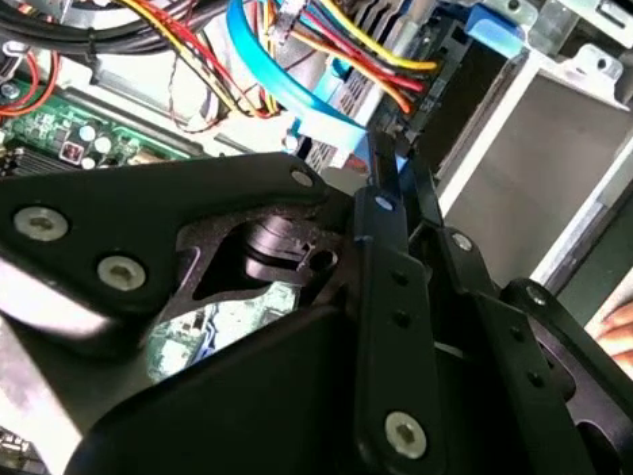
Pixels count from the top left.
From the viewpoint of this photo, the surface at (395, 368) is 7.4cm away.
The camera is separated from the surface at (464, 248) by 12.4cm.
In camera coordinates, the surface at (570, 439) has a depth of 7.5cm.
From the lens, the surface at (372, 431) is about 6.4cm away.
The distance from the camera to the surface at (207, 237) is 9.5cm.
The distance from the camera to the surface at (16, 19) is 21.5cm.
